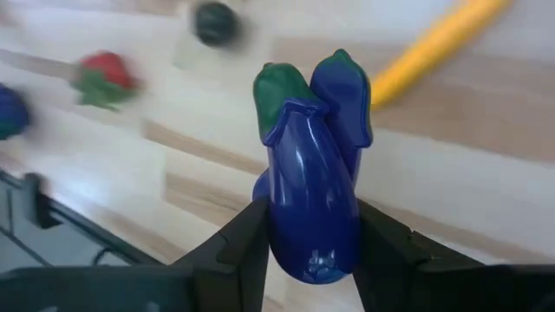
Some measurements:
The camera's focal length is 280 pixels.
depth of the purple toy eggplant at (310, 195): 0.082 m.
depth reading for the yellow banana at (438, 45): 0.112 m.
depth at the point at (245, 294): 0.064 m.
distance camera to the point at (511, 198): 0.116 m.
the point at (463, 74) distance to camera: 0.118 m.
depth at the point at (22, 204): 0.311 m.
